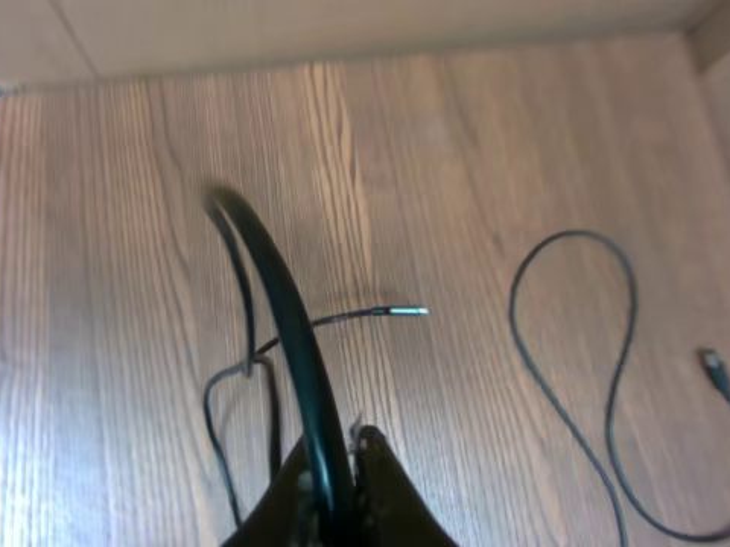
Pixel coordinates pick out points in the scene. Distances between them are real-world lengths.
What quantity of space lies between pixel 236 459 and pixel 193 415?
51 millimetres

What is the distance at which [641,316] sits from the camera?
478 millimetres

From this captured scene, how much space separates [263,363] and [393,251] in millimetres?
154

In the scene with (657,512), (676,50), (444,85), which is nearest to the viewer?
(657,512)

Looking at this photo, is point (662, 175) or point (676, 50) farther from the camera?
point (676, 50)

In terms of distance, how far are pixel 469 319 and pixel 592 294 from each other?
126 mm

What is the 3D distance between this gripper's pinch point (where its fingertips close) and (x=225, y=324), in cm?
35.1

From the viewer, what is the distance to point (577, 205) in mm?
497

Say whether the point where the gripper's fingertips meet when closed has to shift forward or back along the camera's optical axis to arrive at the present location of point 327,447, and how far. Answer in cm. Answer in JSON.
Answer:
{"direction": "back", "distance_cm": 1.9}

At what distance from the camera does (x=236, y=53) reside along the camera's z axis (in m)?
0.46

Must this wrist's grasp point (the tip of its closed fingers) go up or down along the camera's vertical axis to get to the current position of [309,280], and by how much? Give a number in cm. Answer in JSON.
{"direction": "up", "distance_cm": 2.8}

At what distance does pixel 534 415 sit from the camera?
0.44m

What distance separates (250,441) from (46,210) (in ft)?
0.90

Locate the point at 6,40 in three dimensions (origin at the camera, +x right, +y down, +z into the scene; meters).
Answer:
(-0.296, -0.193, 0.394)

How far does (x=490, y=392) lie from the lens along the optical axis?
0.44 meters

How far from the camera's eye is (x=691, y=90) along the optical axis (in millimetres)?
547

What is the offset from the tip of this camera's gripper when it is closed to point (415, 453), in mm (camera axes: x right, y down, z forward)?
(47, 120, 327)

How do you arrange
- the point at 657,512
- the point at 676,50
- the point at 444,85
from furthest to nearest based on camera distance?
1. the point at 676,50
2. the point at 444,85
3. the point at 657,512

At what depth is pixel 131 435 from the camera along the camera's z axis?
0.40 m

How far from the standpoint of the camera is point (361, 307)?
44.5cm

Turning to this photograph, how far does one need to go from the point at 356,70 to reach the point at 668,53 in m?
0.35

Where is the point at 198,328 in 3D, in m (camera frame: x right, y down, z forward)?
(-0.144, 0.048, 0.422)

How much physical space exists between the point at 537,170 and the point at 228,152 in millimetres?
304

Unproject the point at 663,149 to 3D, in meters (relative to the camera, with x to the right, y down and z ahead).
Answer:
(0.313, -0.130, 0.525)

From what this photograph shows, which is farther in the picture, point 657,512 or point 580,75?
point 580,75

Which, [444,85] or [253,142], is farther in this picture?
[444,85]

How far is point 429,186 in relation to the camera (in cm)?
48.1
